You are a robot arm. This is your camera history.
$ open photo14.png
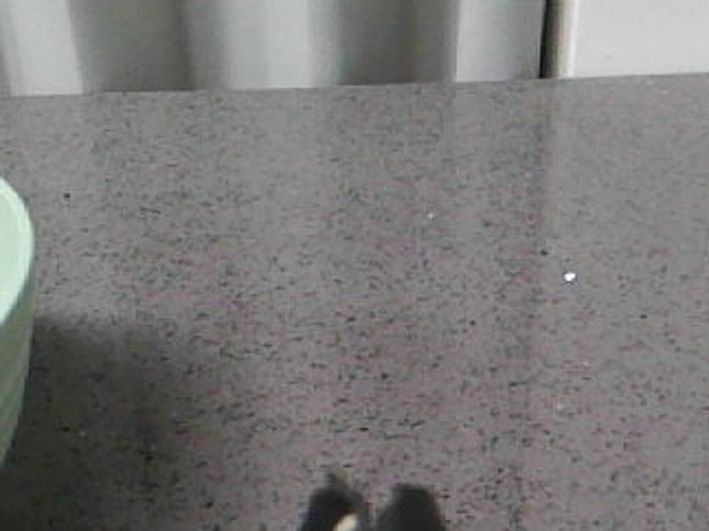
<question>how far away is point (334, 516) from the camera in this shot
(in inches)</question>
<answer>4.2 inches</answer>
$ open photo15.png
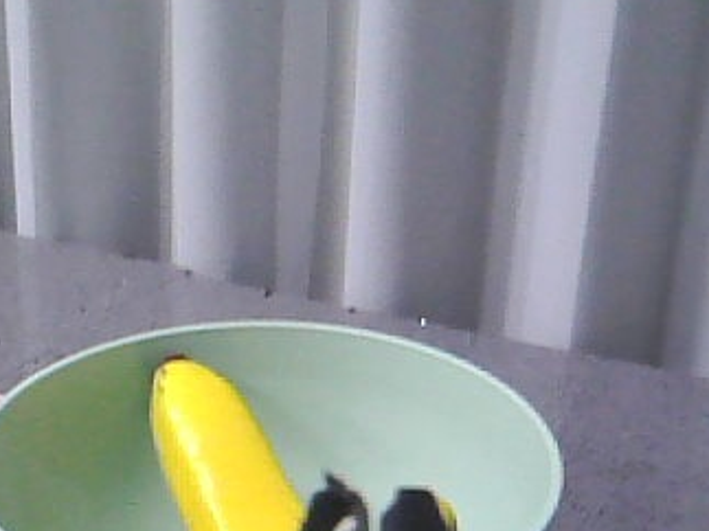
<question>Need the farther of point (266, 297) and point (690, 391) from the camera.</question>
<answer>point (266, 297)</answer>
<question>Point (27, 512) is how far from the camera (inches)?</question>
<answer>14.4 inches</answer>
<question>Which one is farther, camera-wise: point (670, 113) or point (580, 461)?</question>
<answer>point (670, 113)</answer>
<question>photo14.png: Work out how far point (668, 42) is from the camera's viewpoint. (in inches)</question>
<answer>24.5 inches</answer>
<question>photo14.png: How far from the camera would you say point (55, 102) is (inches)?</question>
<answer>24.2 inches</answer>
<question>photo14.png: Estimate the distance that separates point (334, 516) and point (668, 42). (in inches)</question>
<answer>22.4 inches</answer>
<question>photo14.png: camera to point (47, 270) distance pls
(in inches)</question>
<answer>18.1 inches</answer>
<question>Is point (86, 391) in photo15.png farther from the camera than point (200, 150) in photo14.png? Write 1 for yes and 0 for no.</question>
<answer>0</answer>
